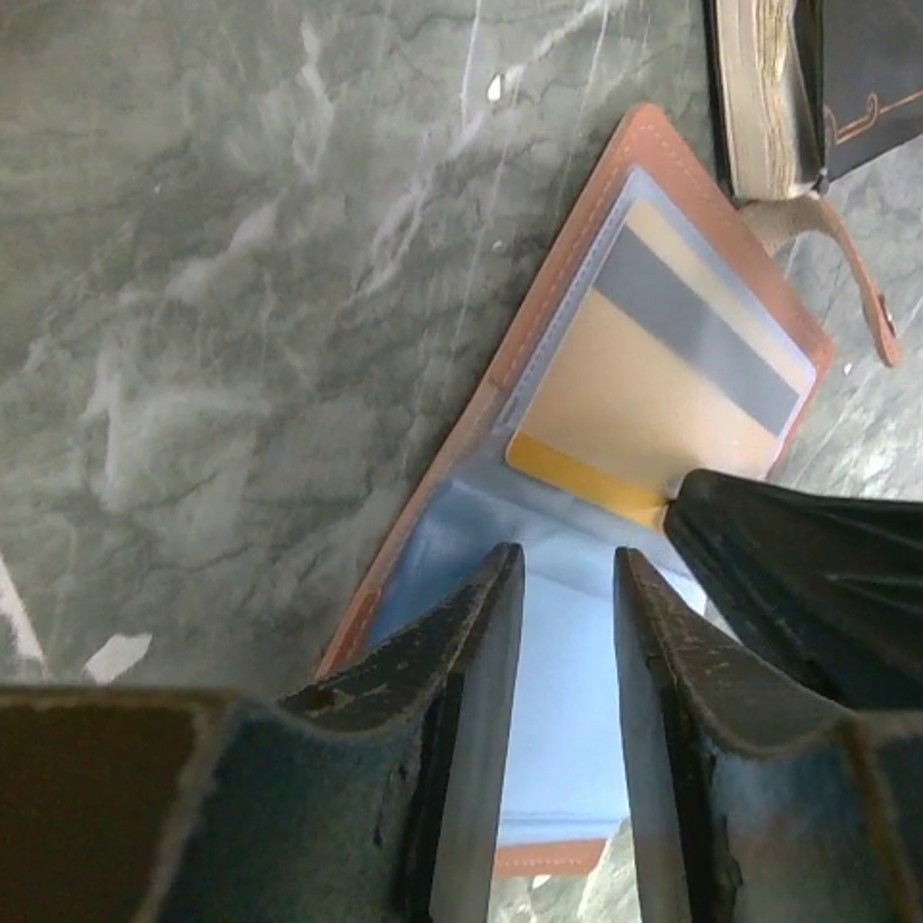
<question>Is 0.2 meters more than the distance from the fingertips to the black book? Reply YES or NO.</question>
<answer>YES</answer>
